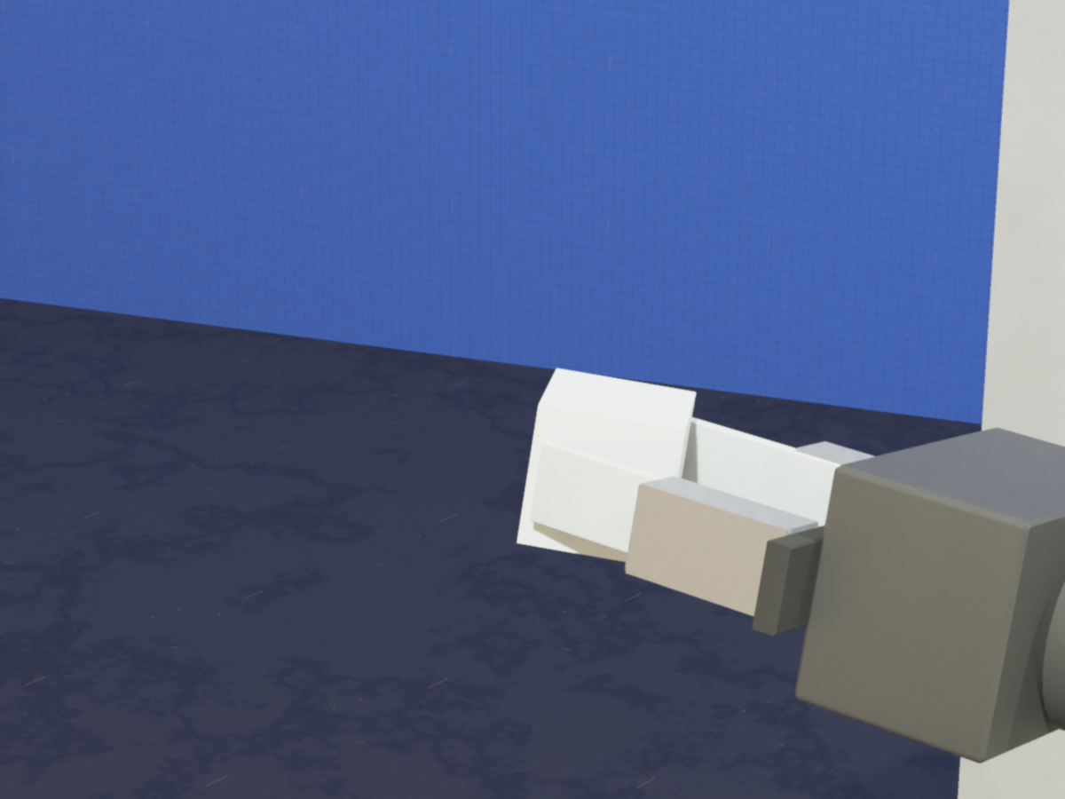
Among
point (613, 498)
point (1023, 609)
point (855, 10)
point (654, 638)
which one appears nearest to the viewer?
point (1023, 609)

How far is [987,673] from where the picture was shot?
0.645 metres

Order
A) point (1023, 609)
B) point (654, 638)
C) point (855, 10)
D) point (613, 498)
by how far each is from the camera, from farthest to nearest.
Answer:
point (855, 10)
point (654, 638)
point (613, 498)
point (1023, 609)

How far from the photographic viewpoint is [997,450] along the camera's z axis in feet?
2.294

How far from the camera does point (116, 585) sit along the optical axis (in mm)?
3010

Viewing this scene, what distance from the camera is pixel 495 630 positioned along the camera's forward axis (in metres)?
2.923

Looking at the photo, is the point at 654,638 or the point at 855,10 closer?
the point at 654,638

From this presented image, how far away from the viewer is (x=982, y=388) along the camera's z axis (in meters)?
3.390

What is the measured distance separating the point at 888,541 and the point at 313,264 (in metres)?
2.973

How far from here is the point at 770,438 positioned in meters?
3.364

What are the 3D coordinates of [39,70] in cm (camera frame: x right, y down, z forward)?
(-57.9, -38.6, 363.1)

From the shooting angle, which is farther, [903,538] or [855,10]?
[855,10]

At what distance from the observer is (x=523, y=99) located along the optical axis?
3.444m

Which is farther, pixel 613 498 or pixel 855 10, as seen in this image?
pixel 855 10

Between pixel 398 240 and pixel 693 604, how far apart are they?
2.490 feet

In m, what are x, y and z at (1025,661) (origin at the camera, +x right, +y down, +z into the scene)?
(0.104, 0.055, 0.654)

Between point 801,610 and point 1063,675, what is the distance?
2.26 inches

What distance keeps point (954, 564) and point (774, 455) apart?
0.106 metres

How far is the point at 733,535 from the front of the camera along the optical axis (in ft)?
2.212

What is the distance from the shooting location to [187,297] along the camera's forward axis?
3676 mm

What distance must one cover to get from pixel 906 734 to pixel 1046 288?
80.1 cm

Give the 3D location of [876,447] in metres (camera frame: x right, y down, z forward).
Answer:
(0.372, 0.052, 3.341)

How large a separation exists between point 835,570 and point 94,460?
2687mm
